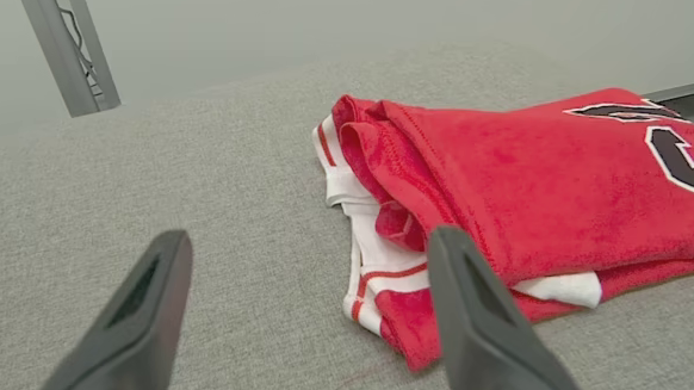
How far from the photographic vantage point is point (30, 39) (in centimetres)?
67.0

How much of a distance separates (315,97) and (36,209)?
0.679ft

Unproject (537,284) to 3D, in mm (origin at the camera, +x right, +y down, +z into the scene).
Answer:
(76, 36, 242)

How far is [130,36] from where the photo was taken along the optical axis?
2.332ft

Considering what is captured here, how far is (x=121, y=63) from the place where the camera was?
726 millimetres

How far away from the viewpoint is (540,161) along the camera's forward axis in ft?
0.925

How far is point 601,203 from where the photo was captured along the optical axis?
26.4cm

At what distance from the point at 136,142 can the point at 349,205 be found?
17.9 cm

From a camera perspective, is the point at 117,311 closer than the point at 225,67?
Yes

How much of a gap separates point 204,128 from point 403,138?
18.3 centimetres

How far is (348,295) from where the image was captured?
25.6 cm

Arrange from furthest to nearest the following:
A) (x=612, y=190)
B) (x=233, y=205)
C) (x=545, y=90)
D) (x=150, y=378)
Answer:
(x=545, y=90) → (x=233, y=205) → (x=612, y=190) → (x=150, y=378)

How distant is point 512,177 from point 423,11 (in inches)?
22.94

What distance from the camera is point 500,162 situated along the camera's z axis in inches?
11.03

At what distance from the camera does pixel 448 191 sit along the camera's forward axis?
0.251 metres

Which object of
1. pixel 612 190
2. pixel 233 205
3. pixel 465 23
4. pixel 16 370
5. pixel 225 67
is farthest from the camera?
pixel 465 23

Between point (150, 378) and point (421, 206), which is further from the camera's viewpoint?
point (421, 206)

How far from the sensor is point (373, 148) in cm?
27.6

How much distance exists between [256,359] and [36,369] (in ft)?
0.307

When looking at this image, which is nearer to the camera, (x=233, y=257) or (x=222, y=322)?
(x=222, y=322)

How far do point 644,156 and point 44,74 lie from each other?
2.193 ft

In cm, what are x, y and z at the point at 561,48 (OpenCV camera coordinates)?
(31.4, -21.7, 89.6)

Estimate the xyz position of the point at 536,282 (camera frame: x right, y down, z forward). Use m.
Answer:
(0.075, 0.035, 0.243)
